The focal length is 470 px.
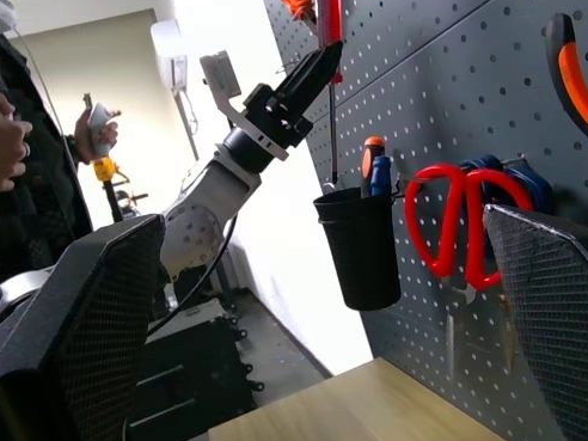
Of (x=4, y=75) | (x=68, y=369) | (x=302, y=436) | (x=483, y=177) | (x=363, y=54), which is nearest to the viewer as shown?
(x=68, y=369)

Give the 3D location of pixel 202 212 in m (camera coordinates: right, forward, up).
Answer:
(-0.082, 0.422, 0.008)

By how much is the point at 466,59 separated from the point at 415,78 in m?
0.079

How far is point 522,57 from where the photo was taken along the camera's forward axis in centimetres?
32.2

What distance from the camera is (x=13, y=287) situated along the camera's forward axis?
1.272 ft

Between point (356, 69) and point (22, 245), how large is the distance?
640 mm

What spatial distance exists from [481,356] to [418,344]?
0.475 feet

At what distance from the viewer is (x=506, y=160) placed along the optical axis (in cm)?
34.6

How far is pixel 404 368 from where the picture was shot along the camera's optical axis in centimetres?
70.8

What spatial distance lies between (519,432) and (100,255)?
50.5 centimetres

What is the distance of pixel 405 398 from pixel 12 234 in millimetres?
683

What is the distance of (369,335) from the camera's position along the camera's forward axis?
0.795 meters

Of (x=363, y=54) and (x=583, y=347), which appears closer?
(x=583, y=347)

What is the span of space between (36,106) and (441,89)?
752mm

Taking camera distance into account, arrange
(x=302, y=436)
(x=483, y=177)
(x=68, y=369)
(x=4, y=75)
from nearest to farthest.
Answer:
1. (x=68, y=369)
2. (x=483, y=177)
3. (x=302, y=436)
4. (x=4, y=75)

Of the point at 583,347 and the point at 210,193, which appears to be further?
the point at 210,193

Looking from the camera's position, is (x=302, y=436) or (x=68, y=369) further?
(x=302, y=436)

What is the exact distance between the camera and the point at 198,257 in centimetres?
42.3

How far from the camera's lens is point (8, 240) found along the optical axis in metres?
0.792

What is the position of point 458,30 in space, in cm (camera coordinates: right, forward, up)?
(13.2, 37.3, 15.3)

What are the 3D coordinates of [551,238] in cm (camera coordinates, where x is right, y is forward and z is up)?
(4.4, 8.1, -0.3)

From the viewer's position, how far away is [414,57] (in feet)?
1.446

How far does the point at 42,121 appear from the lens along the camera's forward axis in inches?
33.61
